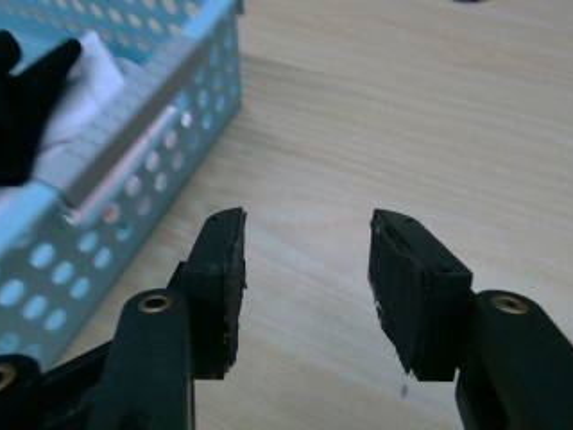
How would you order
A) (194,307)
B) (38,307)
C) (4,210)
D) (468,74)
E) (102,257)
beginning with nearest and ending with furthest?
(194,307) < (4,210) < (38,307) < (102,257) < (468,74)

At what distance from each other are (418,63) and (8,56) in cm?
25.2

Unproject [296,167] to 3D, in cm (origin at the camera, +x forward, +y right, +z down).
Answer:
(22.2, 0.5, -2.7)

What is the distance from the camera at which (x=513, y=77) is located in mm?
263

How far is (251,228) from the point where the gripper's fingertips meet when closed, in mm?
91

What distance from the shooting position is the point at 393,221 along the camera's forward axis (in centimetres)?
9.5

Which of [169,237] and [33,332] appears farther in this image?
[169,237]

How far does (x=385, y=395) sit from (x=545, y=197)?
0.138m

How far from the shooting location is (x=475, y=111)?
24.5 centimetres

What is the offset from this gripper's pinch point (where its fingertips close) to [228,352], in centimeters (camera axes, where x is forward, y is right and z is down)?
(-3.6, -1.7, 2.1)

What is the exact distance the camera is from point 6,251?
103 mm

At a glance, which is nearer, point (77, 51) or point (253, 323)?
point (253, 323)

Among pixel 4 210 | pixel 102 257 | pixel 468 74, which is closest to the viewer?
pixel 4 210

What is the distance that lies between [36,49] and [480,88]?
315 millimetres

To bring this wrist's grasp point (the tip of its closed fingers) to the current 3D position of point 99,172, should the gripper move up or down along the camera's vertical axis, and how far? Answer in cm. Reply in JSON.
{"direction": "up", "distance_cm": 2.0}

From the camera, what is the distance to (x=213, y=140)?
0.227 metres

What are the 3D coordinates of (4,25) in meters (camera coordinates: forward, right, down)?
(0.291, -0.218, -0.146)

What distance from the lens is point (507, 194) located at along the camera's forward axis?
21.2 centimetres

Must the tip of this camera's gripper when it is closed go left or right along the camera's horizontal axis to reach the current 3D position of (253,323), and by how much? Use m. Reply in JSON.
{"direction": "left", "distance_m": 0.020}

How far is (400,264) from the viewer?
82 mm

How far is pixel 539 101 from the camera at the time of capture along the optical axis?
0.250 m

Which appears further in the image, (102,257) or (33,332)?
(102,257)

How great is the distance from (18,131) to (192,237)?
0.330ft

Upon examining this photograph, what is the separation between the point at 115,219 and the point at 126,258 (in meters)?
0.028

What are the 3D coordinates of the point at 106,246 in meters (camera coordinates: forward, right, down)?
(0.165, -0.077, 0.013)

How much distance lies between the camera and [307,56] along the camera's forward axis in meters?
0.277

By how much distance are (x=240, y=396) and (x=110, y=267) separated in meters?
0.080
